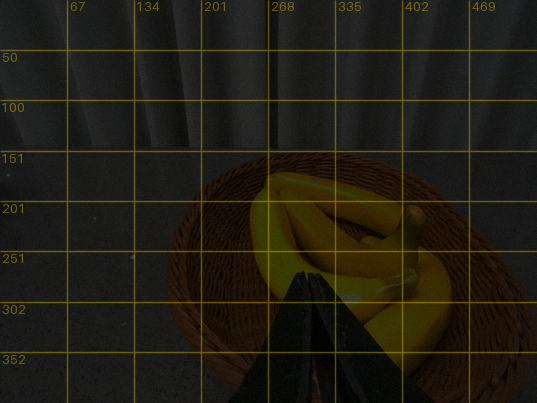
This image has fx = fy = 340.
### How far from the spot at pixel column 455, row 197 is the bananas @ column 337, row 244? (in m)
0.265 m

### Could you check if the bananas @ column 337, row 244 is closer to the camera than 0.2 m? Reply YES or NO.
NO

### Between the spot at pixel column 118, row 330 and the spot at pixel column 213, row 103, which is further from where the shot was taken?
the spot at pixel column 213, row 103

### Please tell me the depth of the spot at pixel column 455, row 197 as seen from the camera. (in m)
0.467 m

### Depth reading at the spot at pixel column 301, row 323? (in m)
0.074 m

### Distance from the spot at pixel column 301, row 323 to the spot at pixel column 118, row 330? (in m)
0.253 m

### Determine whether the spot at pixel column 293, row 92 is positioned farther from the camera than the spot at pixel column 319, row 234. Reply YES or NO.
YES

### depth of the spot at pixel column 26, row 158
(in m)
0.598 m

